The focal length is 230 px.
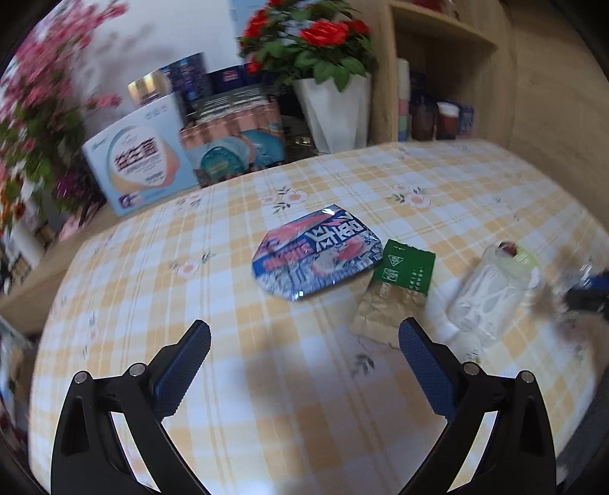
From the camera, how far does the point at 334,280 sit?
18.8 centimetres

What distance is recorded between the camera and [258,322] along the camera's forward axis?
7.61 inches

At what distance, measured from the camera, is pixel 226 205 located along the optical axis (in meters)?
0.35

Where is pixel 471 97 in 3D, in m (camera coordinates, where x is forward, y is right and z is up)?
(0.494, 0.558, 0.516)

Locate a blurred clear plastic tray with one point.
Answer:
(487, 293)

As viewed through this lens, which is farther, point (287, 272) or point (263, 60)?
point (263, 60)

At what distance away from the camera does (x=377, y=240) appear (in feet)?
0.70

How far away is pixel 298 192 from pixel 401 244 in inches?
6.90

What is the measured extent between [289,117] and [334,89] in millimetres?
269

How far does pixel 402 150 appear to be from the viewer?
1.397ft

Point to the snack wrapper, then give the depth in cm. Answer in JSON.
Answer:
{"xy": [318, 255], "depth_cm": 21.0}

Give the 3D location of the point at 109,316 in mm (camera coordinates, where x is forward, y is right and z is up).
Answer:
(212, -244, -80)

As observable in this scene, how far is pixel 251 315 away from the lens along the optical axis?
199mm

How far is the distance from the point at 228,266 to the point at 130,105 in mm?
582

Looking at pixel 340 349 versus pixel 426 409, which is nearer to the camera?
pixel 426 409

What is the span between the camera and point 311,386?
0.15 m

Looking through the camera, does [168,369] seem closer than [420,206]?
Yes

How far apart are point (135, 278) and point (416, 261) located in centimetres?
33.8

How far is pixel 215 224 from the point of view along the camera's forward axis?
0.31m
